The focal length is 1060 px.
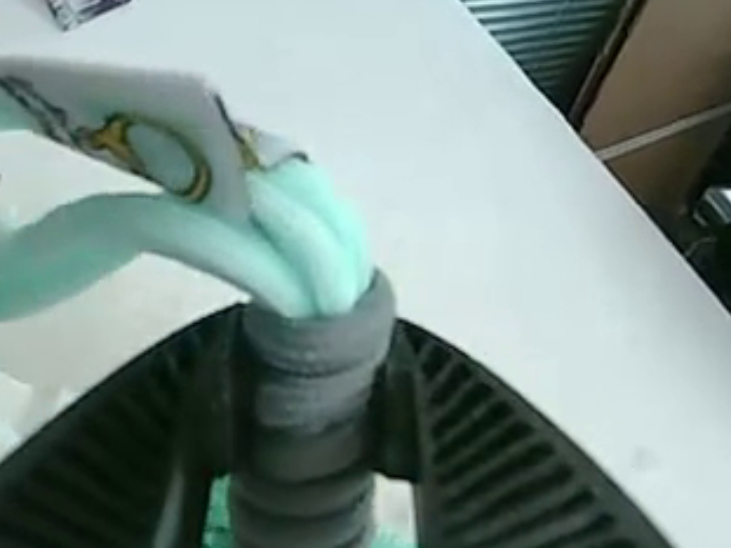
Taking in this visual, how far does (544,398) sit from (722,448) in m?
0.095

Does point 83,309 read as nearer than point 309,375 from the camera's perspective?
No

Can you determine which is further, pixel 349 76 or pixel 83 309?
pixel 349 76

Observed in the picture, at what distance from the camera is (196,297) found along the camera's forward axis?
0.469 metres

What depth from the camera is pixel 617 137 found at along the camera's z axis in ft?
4.619

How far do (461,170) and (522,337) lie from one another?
0.109 metres

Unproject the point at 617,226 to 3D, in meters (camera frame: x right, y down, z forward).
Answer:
(0.142, -0.027, 0.600)

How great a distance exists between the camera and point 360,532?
5.35 inches

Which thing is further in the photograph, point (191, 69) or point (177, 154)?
point (191, 69)

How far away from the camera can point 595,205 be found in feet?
1.985

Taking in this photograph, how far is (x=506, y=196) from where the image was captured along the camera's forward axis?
58.2cm

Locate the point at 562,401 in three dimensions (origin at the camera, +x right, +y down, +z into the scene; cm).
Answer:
(9.3, 5.9, 50.6)

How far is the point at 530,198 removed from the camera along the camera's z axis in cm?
58.8

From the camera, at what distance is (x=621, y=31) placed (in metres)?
1.224

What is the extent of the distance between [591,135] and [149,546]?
132.5 centimetres

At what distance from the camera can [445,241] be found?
0.544 meters

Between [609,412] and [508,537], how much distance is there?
43.0cm
